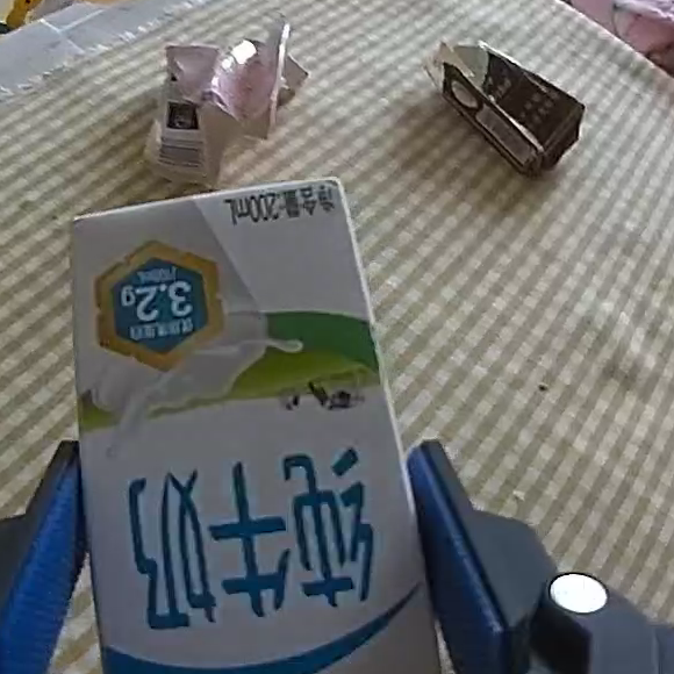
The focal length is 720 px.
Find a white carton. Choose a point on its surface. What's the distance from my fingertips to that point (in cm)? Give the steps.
Where the fingertips would meet: at (252, 465), depth ≈ 13.1 cm
White carton: at (248, 504), depth ≈ 10.5 cm
Ahead = object depth − fingertip depth = 10.5 − 13.1 = -2.6 cm
Right of the fingertips ≈ -0.1 cm
Down from the fingertips ≈ 0.0 cm
Straight-line distance = √(ahead² + right² + down²) = √((-2.6)² + (-0.1)² + 0.0²) = 2.6 cm
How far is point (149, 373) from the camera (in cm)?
11.6
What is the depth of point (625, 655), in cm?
6.4
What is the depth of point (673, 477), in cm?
24.9
